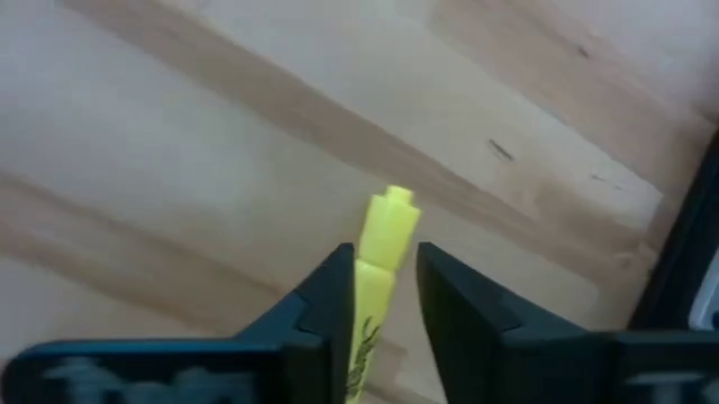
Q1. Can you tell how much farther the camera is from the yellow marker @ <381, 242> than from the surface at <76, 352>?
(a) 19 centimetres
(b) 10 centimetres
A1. b

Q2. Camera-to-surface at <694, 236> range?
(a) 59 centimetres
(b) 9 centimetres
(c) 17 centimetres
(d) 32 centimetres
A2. c

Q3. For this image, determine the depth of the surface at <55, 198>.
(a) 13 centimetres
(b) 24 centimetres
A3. a

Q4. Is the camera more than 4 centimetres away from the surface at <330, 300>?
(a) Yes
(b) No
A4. a

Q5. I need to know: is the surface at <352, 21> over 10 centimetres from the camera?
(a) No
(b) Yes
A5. b

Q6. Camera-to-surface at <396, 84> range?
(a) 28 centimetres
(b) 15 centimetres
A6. b

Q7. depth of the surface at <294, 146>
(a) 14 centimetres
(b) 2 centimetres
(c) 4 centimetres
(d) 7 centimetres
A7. a

